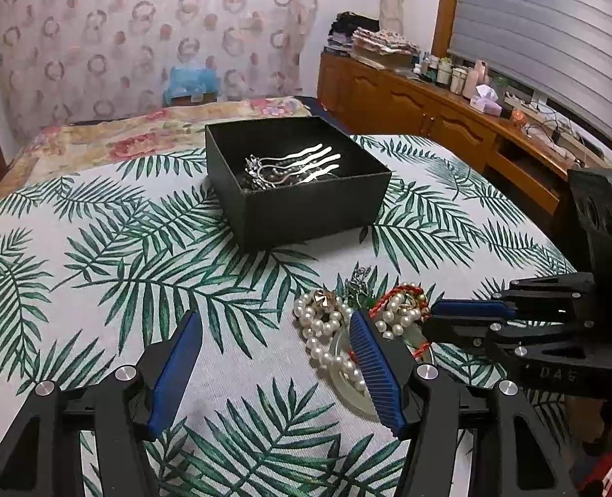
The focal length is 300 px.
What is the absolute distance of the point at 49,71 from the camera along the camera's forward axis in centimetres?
108.5

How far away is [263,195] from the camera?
18.8cm

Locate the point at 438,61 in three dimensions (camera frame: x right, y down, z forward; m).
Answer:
(0.868, -1.159, 1.458)

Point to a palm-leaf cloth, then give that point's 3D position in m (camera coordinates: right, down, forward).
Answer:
(109, 278), at (-0.144, 0.023, 0.183)

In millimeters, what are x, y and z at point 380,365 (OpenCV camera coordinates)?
(24, 36, 85)

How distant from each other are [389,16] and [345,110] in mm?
832

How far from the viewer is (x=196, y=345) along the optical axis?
4.18 inches

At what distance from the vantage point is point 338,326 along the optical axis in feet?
0.594

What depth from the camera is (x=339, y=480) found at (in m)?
0.119

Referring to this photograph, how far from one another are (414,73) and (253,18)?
1.137 meters

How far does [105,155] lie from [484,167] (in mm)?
1568

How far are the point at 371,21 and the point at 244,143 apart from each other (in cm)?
211.6

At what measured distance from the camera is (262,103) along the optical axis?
1.349 meters

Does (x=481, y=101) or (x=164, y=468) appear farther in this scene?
(x=481, y=101)

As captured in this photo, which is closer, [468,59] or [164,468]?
[164,468]

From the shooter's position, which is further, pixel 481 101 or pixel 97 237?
pixel 481 101

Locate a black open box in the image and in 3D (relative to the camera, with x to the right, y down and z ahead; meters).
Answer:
(301,206), at (-0.003, -0.030, 0.211)

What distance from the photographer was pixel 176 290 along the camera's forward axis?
0.619 feet

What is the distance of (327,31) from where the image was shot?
5.993 feet

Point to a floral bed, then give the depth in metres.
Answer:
[140, 143], 0.952 metres
